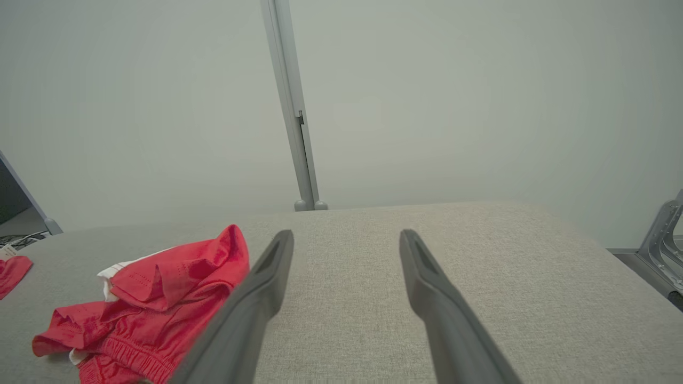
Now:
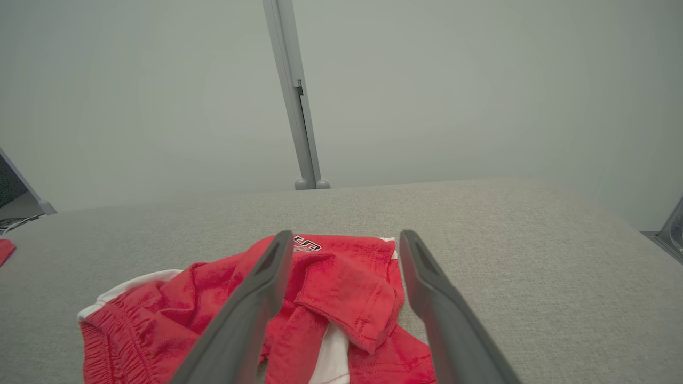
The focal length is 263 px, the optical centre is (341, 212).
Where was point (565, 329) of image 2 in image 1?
[531, 334]
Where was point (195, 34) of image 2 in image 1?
[205, 68]
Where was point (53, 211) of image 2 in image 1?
[59, 230]
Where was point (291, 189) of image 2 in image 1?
[290, 210]
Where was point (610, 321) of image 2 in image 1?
[570, 327]
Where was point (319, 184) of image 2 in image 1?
[317, 205]
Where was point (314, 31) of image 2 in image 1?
[314, 67]
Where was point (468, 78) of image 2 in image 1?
[454, 109]
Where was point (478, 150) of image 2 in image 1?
[465, 173]
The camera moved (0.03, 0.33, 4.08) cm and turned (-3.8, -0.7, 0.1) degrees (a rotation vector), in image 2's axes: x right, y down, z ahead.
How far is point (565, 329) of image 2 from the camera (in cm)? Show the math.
In image 1: (531, 334)
Lens distortion: too large to triangulate
Estimated depth ≈ 20.3 cm
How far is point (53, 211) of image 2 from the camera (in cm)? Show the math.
In image 1: (59, 230)
Lens distortion: too large to triangulate
Estimated depth ≈ 91.1 cm
